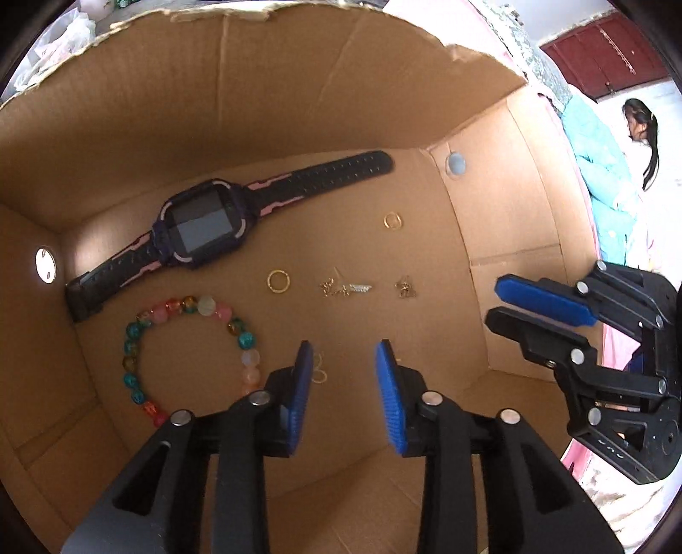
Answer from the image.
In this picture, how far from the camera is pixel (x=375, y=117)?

Approx. 129 millimetres.

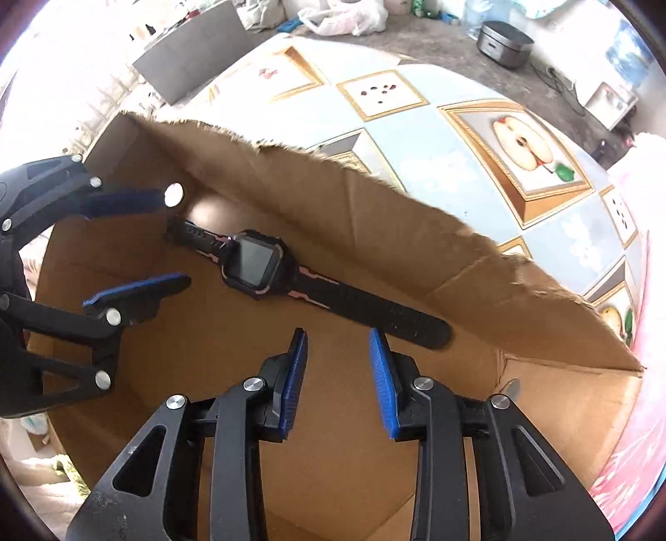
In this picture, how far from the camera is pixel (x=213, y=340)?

Approx. 166 millimetres.

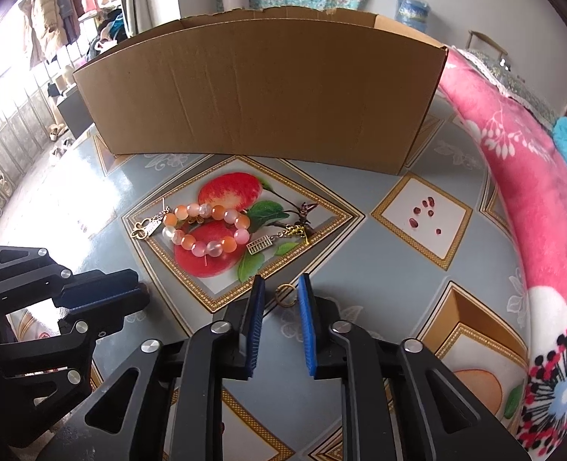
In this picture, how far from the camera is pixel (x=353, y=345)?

Approx. 68 millimetres.

